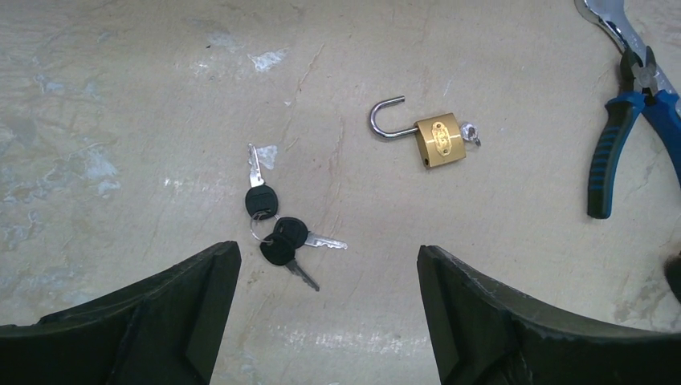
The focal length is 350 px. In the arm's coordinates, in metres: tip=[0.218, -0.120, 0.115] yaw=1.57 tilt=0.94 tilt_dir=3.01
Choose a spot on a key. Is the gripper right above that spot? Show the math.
Key: at (277, 250)
Going straight down, the gripper lands at: (308, 241)
Error right in the picture ~ -0.022 m
Error up in the picture ~ -0.006 m
Picture right, in the arm's axes = (cos(yaw), sin(yaw)) = (cos(1.57), sin(1.57)) = (0.001, 1.000)
Picture up, in the arm's axes = (-sin(yaw), cos(yaw)) = (-1.000, 0.001)
Move = error right * picture right + error up * picture up = -0.022 * (0.001, 1.000) + (-0.006) * (-1.000, 0.001) = (0.006, -0.022) m
Goal = tip + move = (0.218, -0.120) + (0.006, -0.022) = (0.224, -0.142) m
Length of the move = sqrt(0.006**2 + (-0.022)**2) = 0.023 m
Lined up (within 0.02 m)? 0.023 >= 0.02, so no
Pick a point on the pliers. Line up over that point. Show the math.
Pliers: at (644, 99)
Going straight down, the gripper lands at: (308, 241)
Error right in the picture ~ 0.290 m
Error up in the picture ~ 0.121 m
Picture right, in the arm's axes = (cos(yaw), sin(yaw)) = (cos(1.57), sin(1.57)) = (0.001, 1.000)
Picture up, in the arm's axes = (-sin(yaw), cos(yaw)) = (-1.000, 0.001)
Move = error right * picture right + error up * picture up = 0.290 * (0.001, 1.000) + 0.121 * (-1.000, 0.001) = (-0.121, 0.290) m
Goal = tip + move = (0.218, -0.120) + (-0.121, 0.290) = (0.097, 0.170) m
Length of the move = sqrt((-0.121)**2 + 0.290**2) = 0.314 m
Lined up before moving (within 0.02 m)? 0.314 >= 0.02, so no
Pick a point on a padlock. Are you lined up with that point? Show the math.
Padlock: at (441, 138)
Going straight down, the gripper lands at: (308, 241)
Error right in the picture ~ 0.097 m
Error up in the picture ~ 0.077 m
Picture right, in the arm's axes = (cos(yaw), sin(yaw)) = (cos(1.57), sin(1.57)) = (0.001, 1.000)
Picture up, in the arm's axes = (-sin(yaw), cos(yaw)) = (-1.000, 0.001)
Move = error right * picture right + error up * picture up = 0.097 * (0.001, 1.000) + 0.077 * (-1.000, 0.001) = (-0.077, 0.097) m
Goal = tip + move = (0.218, -0.120) + (-0.077, 0.097) = (0.141, -0.023) m
Length of the move = sqrt((-0.077)**2 + 0.097**2) = 0.124 m
Lined up (within 0.02 m)? 0.124 >= 0.02, so no
